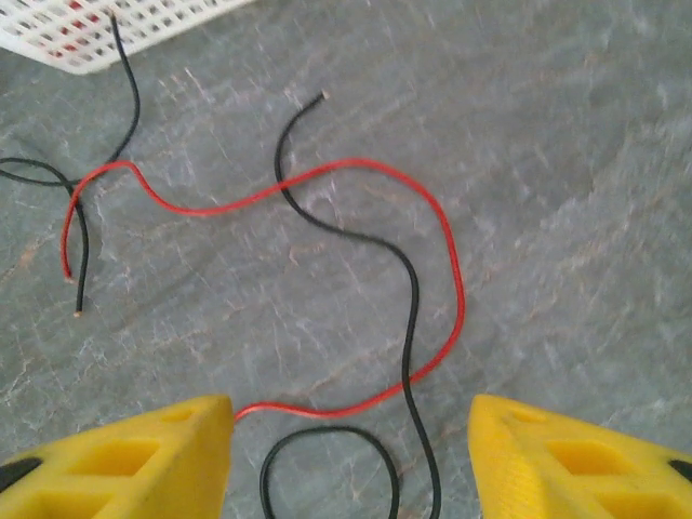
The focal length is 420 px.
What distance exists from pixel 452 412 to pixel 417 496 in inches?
1.59

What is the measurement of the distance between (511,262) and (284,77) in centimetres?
17.5

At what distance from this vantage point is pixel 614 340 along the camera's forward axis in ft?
0.602

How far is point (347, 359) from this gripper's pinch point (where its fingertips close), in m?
0.120

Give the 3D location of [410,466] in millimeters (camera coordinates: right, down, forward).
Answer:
(28, 97, 193)

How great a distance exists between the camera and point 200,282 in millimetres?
243

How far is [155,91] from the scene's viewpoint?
28.7 cm

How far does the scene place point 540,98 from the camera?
217mm

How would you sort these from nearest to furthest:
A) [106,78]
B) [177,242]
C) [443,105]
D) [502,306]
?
[502,306] < [443,105] < [177,242] < [106,78]

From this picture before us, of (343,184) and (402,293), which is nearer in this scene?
(402,293)

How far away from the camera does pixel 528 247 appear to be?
0.663ft

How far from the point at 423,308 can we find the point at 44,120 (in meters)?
0.307

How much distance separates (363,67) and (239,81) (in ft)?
0.269

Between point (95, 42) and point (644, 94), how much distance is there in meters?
0.319

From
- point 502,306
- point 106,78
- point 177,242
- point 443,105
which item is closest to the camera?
point 502,306

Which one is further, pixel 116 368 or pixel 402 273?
pixel 116 368

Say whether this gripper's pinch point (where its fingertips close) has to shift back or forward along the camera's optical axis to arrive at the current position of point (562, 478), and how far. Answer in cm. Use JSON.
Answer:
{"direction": "back", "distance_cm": 3.4}

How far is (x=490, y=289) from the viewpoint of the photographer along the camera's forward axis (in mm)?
202

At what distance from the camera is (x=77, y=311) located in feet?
0.850

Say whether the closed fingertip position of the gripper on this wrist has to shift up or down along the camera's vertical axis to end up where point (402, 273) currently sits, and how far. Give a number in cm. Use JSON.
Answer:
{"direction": "up", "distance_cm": 2.7}

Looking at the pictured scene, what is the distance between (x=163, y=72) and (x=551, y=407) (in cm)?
30.8

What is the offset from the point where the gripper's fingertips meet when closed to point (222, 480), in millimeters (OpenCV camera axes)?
(-27, 11, -7)

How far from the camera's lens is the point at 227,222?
0.248 m

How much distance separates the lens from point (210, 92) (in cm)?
27.4

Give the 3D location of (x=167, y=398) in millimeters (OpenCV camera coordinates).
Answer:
(-101, 79, 232)

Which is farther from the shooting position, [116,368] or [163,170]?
[163,170]

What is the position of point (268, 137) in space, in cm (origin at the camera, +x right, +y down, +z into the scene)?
(-4.9, -7.1, 25.4)
